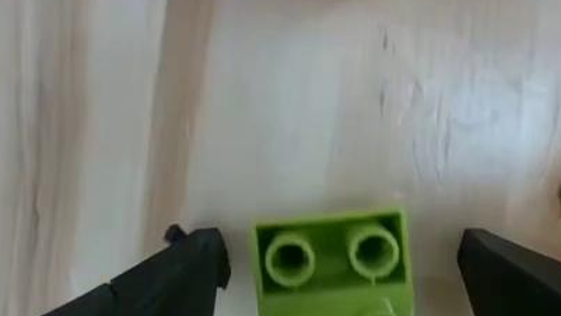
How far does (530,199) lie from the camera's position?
9.0cm

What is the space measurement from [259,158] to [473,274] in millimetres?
48

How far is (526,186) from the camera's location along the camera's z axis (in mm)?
89

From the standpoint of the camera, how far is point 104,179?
0.092m

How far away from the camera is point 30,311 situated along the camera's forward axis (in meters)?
0.097

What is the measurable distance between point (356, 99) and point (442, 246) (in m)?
0.035

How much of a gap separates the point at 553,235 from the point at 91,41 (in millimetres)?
100

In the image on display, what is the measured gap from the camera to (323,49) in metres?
0.088

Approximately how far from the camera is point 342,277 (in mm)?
88

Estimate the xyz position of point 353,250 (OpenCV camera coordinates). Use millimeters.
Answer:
(14, 17, 85)

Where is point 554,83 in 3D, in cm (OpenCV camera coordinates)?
(5.4, -1.5, 8.7)

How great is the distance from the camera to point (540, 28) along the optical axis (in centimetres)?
8.5

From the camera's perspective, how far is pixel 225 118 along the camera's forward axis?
90mm

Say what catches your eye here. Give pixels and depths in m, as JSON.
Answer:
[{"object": "green brick", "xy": [335, 315], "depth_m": 0.085}]

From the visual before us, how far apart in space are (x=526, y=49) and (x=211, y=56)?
61 mm
